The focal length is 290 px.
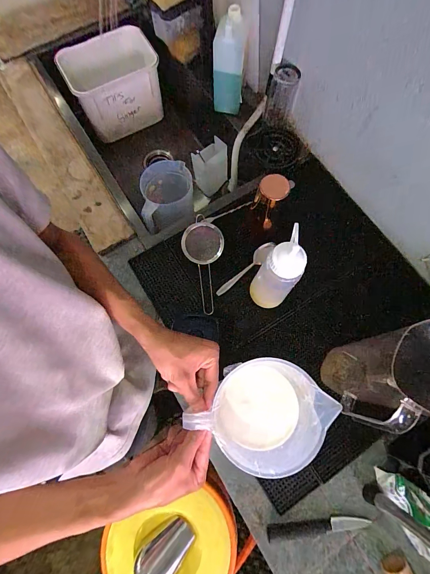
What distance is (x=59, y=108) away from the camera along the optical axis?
799 mm

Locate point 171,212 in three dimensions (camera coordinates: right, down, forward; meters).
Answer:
(-0.110, -0.186, 0.727)

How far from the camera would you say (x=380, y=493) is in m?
0.519

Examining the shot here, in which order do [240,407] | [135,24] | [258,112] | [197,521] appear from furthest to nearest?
[135,24], [258,112], [197,521], [240,407]

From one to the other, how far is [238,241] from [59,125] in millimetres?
590

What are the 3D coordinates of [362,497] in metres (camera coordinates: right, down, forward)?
(0.274, 0.392, 0.542)

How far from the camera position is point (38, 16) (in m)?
0.883

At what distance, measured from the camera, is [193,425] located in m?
0.386

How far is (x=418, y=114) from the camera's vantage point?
511mm

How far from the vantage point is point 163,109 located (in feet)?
3.294

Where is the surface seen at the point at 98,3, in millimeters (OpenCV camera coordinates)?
(-329, -800, 822)

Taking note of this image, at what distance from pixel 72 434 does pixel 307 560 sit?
482 millimetres

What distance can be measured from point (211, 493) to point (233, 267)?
1.745ft

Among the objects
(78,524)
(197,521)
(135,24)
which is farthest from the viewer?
(135,24)

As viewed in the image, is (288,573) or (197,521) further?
(197,521)

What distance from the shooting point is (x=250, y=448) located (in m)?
0.461

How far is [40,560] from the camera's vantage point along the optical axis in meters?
1.355

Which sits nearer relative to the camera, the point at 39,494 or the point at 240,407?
the point at 39,494

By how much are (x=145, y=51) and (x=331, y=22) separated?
0.567 m

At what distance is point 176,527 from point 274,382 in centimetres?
46.5

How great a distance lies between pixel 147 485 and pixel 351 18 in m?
0.853

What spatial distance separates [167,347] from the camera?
38.8 centimetres

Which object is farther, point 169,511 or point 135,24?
point 135,24
